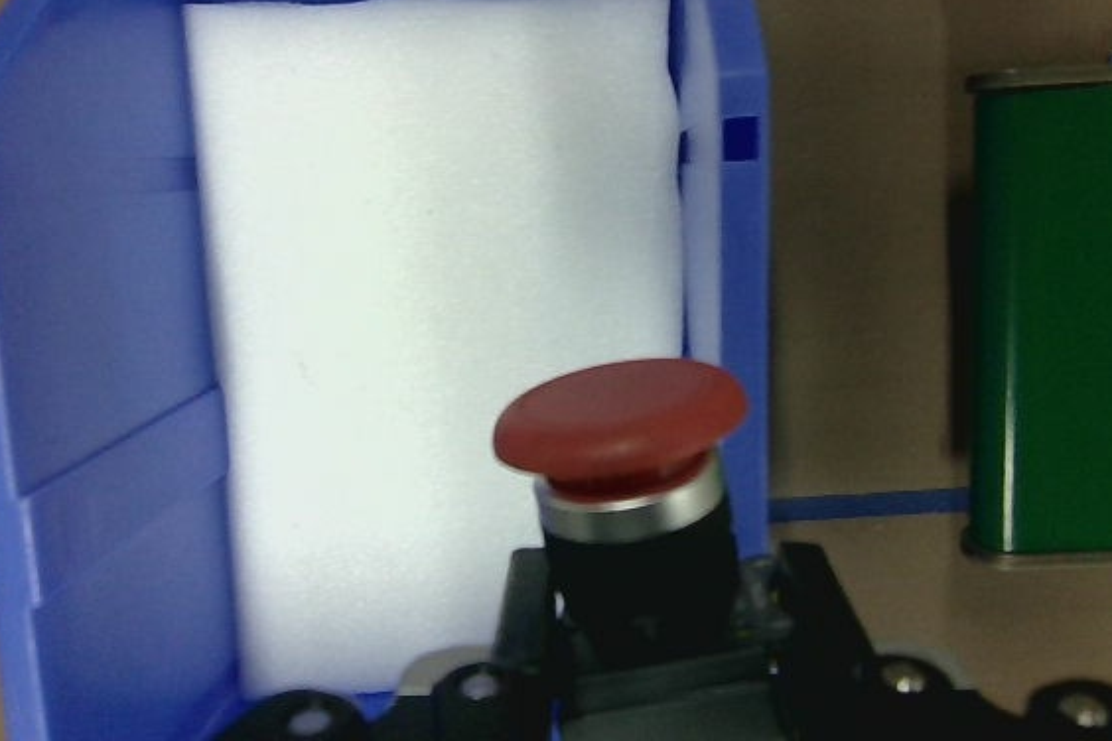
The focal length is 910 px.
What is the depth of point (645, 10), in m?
0.32
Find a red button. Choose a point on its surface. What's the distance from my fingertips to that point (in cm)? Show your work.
Where the fingertips would meet: pixel (679, 599), depth ≈ 16.0 cm
Red button: pixel (627, 426), depth ≈ 13.8 cm
Forward = object depth − fingertip depth = 13.8 − 16.0 = -2.2 cm
Right of the fingertips ≈ -1.0 cm
Down from the fingertips ≈ -3.4 cm
Total distance = √(forward² + right² + down²) = √((-2.2)² + (-1.0)² + (-3.4)²) = 4.2 cm
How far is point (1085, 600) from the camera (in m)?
0.37
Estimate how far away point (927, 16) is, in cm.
34.5
